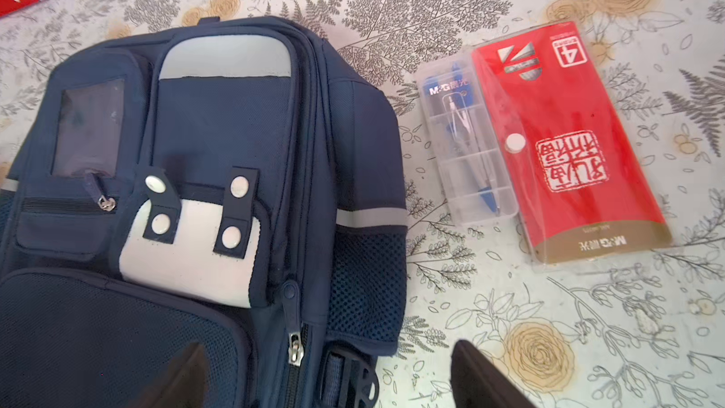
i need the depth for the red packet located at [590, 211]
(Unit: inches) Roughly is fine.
8

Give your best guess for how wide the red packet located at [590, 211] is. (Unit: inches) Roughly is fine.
3

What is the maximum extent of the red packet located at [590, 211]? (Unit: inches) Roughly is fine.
6

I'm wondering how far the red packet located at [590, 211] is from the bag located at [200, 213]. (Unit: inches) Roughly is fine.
10

